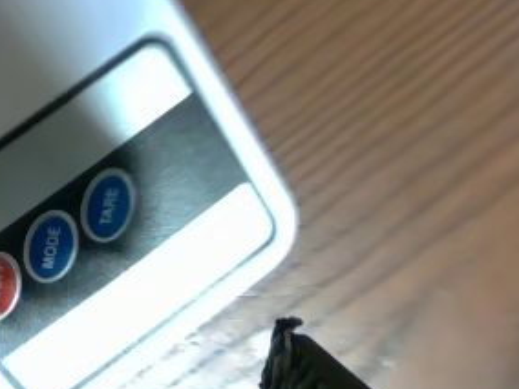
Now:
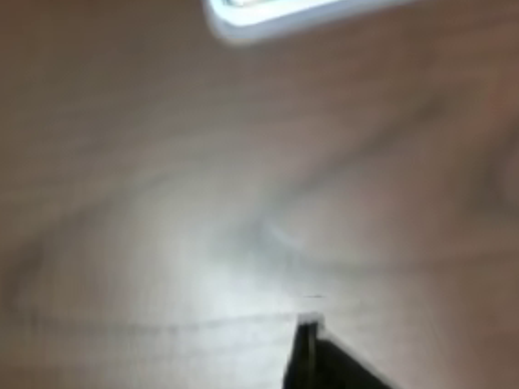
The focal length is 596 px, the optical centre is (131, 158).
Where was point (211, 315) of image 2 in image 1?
out of view
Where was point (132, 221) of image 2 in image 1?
out of view
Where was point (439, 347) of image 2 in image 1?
out of view
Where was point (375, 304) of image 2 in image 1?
out of view
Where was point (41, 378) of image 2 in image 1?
out of view
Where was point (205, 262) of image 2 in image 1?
out of view
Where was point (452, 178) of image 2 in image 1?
out of view
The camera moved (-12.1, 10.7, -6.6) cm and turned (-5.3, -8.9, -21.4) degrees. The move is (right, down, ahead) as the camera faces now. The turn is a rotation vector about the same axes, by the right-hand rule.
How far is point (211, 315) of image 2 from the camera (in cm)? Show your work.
Same point in image 1: out of view, so can't triangulate
Depth ≈ 25.6 cm
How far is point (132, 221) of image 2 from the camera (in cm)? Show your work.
Same point in image 1: out of view, so can't triangulate
Depth ≈ 24.6 cm
